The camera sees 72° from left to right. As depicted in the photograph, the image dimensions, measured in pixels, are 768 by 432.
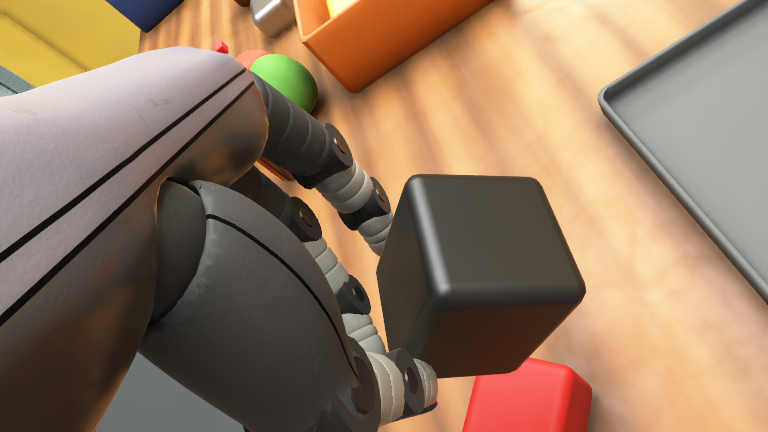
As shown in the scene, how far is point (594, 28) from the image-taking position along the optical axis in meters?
0.397

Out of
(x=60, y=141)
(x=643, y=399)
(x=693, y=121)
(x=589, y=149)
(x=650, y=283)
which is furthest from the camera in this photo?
(x=589, y=149)

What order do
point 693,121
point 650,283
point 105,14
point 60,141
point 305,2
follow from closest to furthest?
1. point 60,141
2. point 650,283
3. point 693,121
4. point 305,2
5. point 105,14

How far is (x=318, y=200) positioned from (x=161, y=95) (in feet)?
1.298

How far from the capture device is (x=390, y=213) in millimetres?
182

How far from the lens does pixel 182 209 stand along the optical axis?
75 mm

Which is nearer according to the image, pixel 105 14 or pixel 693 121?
pixel 693 121

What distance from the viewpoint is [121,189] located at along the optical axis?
0.212 ft

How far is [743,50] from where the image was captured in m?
0.320

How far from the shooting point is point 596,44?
0.389 meters

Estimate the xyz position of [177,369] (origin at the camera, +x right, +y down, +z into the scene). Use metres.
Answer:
(-0.031, 0.023, 0.080)

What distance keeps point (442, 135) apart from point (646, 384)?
23.9cm

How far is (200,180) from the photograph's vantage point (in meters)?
0.084

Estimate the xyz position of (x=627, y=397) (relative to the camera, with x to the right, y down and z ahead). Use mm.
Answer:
(126, 94, 272)

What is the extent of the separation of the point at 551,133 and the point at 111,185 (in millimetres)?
350

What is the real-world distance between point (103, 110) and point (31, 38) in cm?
277.1

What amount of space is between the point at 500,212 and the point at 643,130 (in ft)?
0.756

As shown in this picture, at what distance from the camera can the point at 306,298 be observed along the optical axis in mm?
85

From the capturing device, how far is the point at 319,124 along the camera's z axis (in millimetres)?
154

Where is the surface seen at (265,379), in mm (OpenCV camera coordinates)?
(-19, 26, 83)

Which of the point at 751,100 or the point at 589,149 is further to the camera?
the point at 589,149

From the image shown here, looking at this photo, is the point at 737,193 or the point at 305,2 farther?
the point at 305,2
